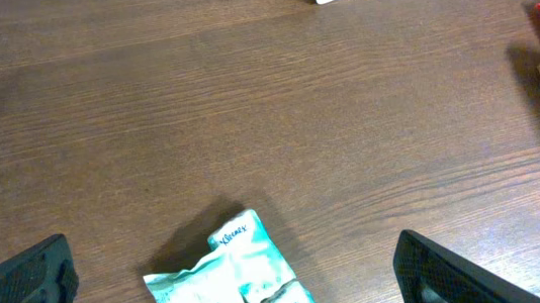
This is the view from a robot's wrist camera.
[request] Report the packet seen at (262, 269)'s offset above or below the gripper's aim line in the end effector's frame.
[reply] Down: 6.7 inches.
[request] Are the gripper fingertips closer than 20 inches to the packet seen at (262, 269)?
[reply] Yes.
